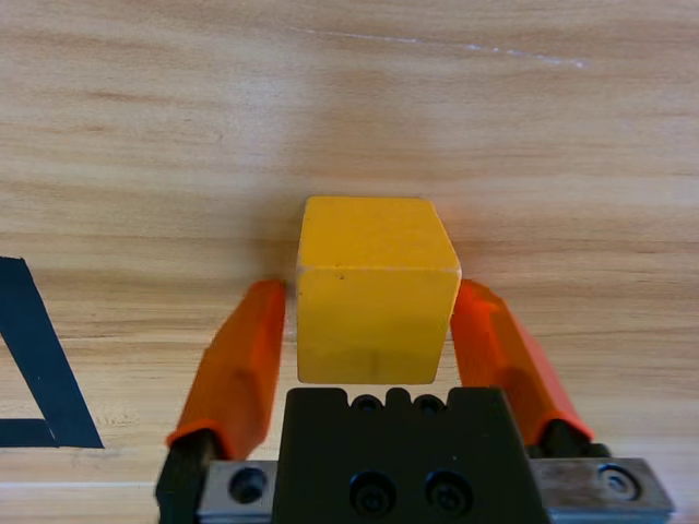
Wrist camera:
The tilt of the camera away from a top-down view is 32°.
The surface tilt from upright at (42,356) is 90°.
